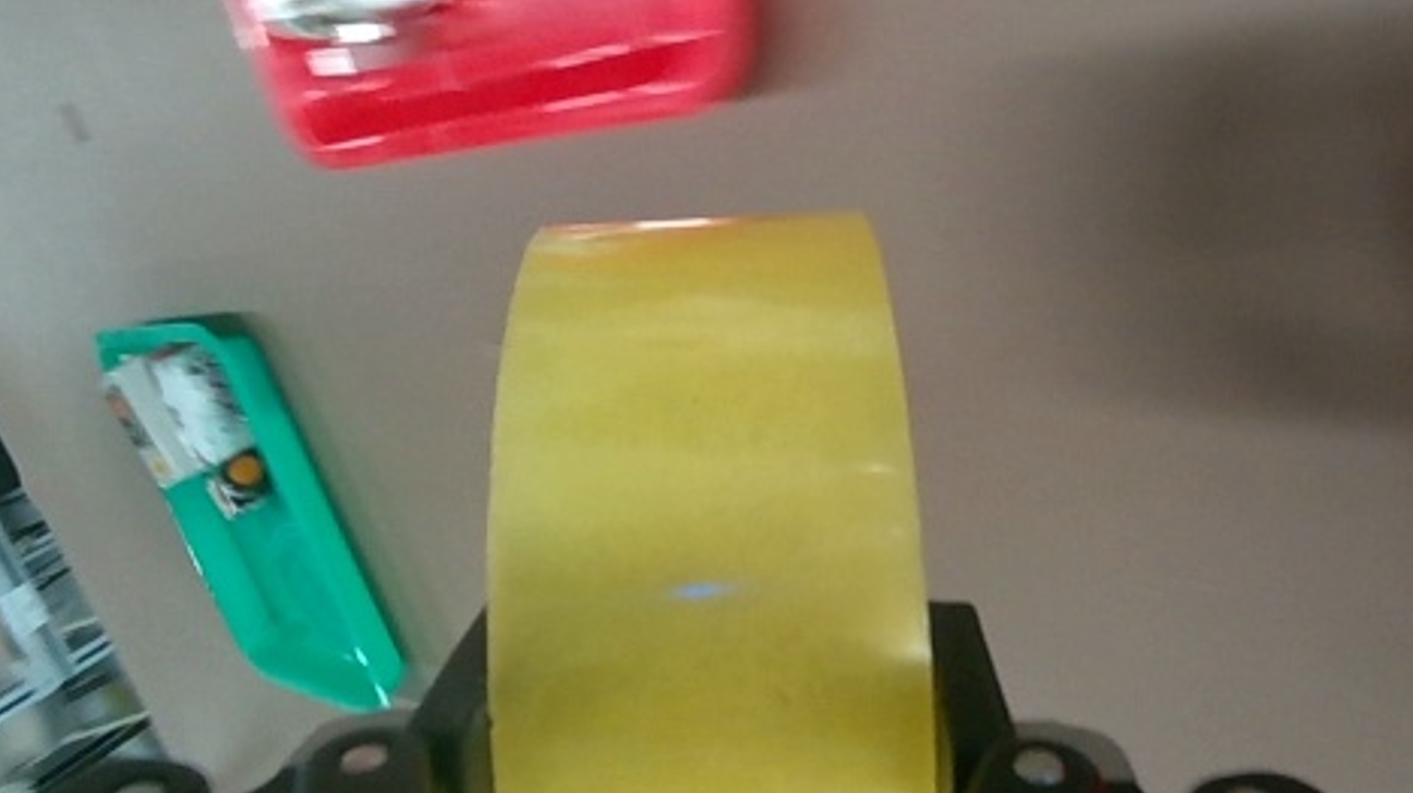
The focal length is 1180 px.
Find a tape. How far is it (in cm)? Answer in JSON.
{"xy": [712, 737], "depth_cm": 13.6}
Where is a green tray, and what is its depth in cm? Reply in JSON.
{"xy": [282, 576], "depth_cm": 94.2}
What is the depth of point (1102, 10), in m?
0.345
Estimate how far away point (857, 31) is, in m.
0.402
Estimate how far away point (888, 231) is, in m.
0.429
